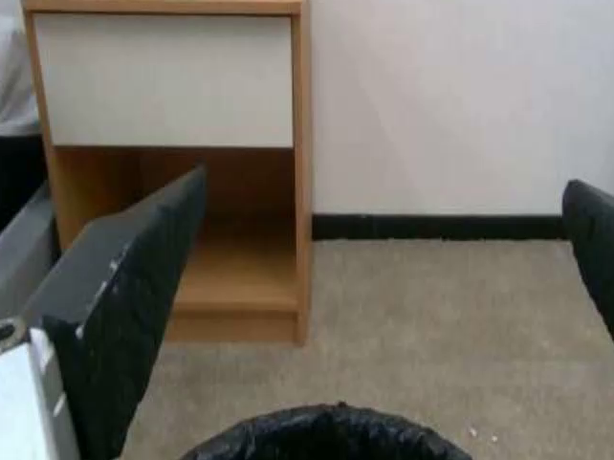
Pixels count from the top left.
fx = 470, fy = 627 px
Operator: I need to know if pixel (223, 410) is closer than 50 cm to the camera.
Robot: no
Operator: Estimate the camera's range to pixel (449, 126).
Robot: 101.8 cm
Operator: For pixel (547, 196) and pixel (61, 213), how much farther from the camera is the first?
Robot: 28.6 cm
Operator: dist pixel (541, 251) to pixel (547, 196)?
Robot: 9.8 cm
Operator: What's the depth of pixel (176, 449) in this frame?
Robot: 67.3 cm
